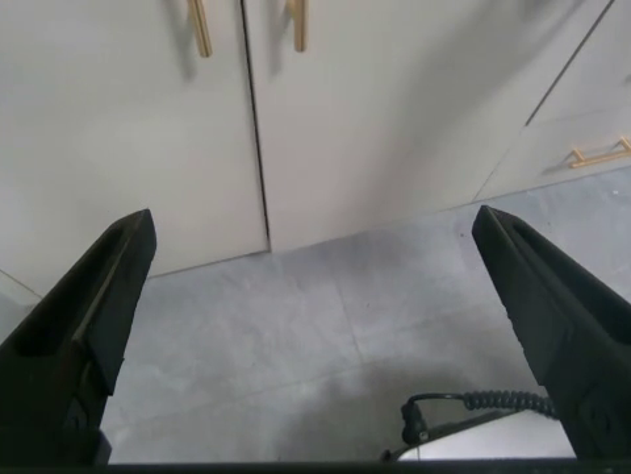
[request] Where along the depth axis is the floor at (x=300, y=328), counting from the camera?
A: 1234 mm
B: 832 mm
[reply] B
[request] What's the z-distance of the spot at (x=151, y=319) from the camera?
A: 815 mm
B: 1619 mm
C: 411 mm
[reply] A
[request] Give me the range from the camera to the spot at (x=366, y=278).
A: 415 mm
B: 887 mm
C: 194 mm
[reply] B
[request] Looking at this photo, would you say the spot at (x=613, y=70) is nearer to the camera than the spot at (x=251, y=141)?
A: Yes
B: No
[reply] B
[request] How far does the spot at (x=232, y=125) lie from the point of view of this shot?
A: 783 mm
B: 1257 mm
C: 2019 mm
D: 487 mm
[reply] D
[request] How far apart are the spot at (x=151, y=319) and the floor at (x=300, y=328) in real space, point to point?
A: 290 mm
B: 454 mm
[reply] A
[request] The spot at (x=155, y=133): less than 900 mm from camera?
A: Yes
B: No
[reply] A
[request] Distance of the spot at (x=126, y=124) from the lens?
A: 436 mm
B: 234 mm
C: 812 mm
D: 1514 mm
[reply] A
